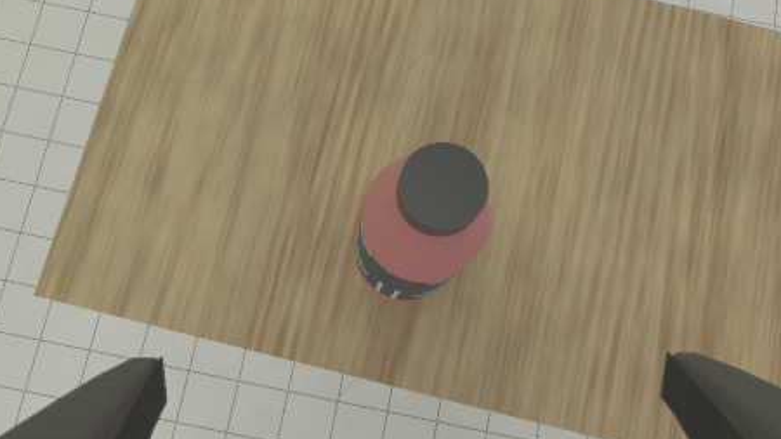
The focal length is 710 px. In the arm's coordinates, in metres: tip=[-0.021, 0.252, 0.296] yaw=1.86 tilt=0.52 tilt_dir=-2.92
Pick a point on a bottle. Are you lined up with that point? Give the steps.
Bottle: pixel (433, 212)
Where the gripper would land: (365, 372)
Error right in the picture ≈ 0.017 m
Error up in the picture ≈ 0.052 m
Picture right, in the arm's axes = (cos(yaw), sin(yaw)) = (cos(1.86), sin(1.86)) = (-0.285, 0.958)
Picture up, in the arm's axes = (-sin(yaw), cos(yaw)) = (-0.958, -0.285)
Move = error right × picture right + error up × picture up = 0.017 × (-0.285, 0.958) + 0.052 × (-0.958, -0.285) = (-0.055, 0.001) m
New position = tip + move = (-0.021, 0.252) + (-0.055, 0.001) = (-0.076, 0.253) m
Length of the move = √((-0.055)² + 0.001²) = 0.055 m
Lined up (within 0.02 m)? 0.055 ≥ 0.02, so no
